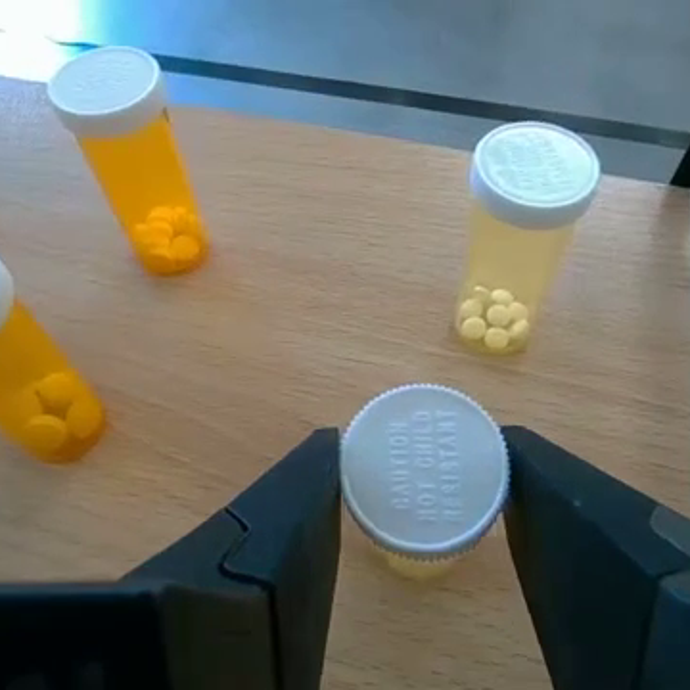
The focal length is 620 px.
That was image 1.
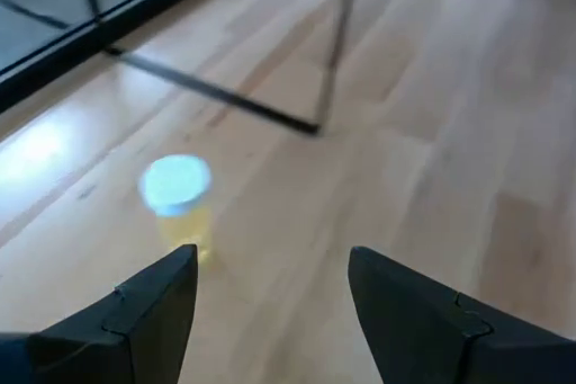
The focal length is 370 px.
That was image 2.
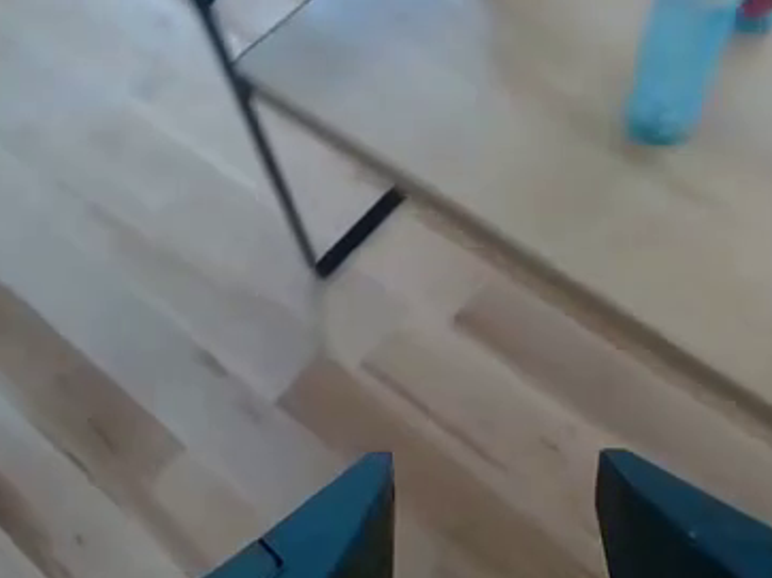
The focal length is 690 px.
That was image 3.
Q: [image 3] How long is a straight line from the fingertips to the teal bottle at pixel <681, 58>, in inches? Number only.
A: 6.1
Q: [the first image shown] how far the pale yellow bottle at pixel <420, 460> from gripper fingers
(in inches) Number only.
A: 0.6
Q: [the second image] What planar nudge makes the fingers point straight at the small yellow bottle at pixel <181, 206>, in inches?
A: left by 1.5 and up by 0.1
